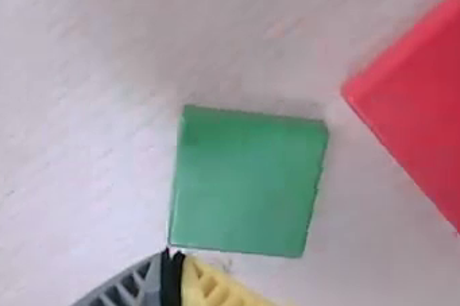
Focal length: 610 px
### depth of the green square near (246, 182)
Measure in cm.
14.9 centimetres

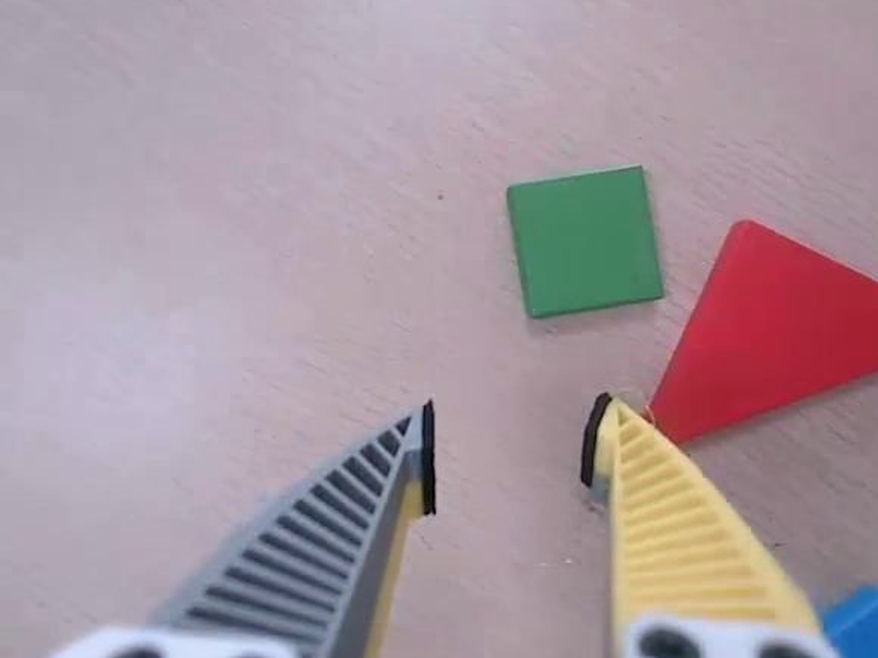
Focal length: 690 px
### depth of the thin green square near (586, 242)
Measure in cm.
18.0 centimetres

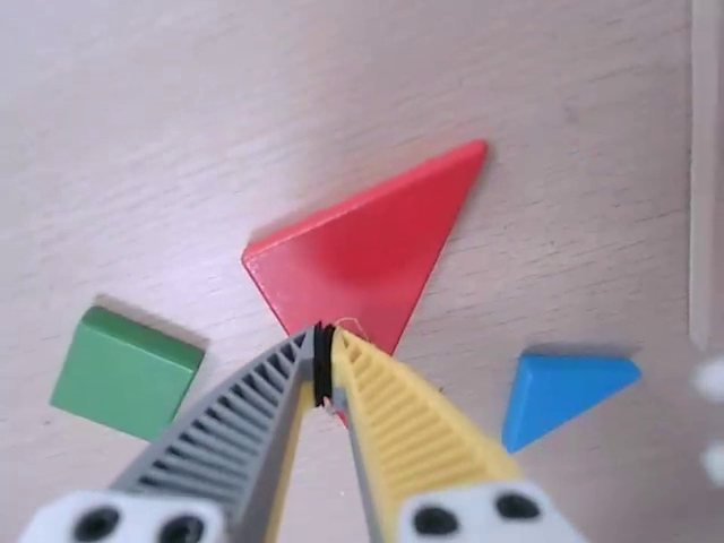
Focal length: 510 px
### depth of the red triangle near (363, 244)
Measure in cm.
13.4 centimetres

